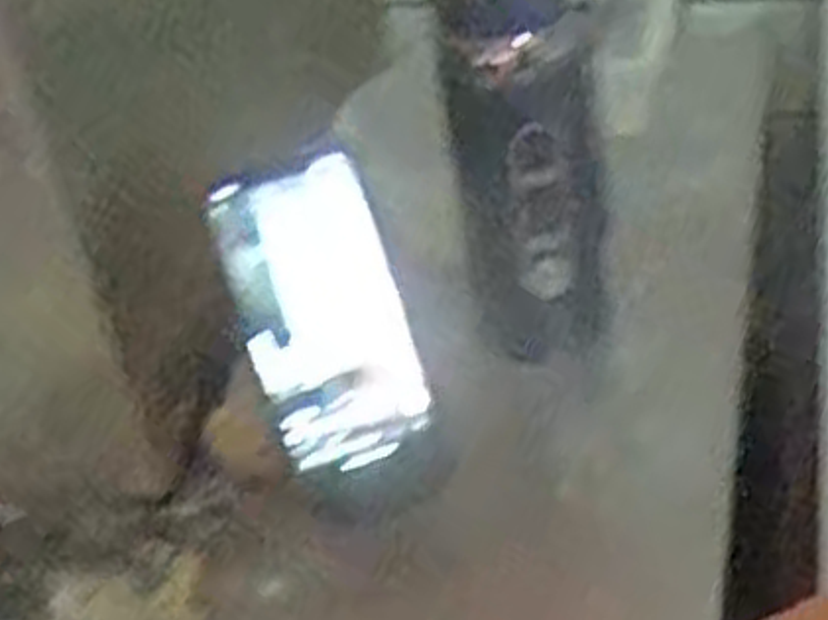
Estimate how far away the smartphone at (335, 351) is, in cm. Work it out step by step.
Opposite edges: (277, 170), (383, 507)
Physical size across the view ≈ 16.2 cm
Size in pixels = √((383 - 277)² + (507 - 170)²) = 353 px
Focal length ≈ 1390 px
Depth = focal length · physical size / size in pixels = 1390 · 16.2 / 353 = 63.8 cm
